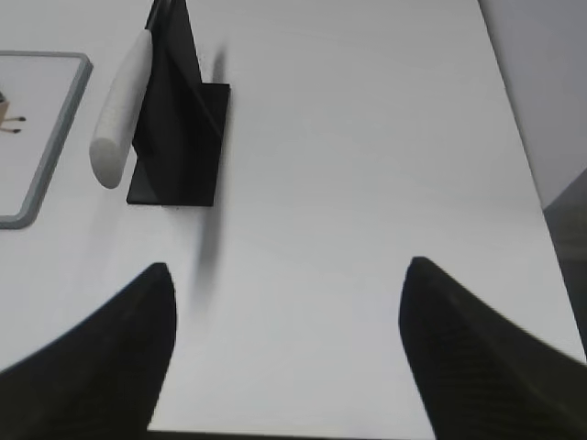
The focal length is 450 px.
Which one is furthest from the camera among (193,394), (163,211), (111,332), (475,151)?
(475,151)

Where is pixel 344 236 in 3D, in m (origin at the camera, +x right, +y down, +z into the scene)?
(0.045, 0.031, 0.411)

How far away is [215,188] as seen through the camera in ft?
1.424

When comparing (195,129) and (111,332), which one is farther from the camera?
(195,129)

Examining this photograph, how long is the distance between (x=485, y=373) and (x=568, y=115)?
0.410m

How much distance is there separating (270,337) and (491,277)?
19.8cm

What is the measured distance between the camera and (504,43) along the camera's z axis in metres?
0.538

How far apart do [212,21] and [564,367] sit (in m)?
0.572

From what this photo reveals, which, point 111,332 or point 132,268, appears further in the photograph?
point 132,268

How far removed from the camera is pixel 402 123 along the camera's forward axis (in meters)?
0.483

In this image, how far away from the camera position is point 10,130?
0.456m

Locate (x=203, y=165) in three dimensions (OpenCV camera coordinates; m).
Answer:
(-0.091, -0.037, 0.442)

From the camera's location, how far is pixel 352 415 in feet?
1.099

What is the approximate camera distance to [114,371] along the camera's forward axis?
0.079 meters

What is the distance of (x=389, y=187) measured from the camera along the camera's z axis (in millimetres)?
440

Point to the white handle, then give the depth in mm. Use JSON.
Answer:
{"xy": [124, 102], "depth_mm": 293}

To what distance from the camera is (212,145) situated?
0.455m

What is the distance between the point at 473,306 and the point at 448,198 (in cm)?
36.5
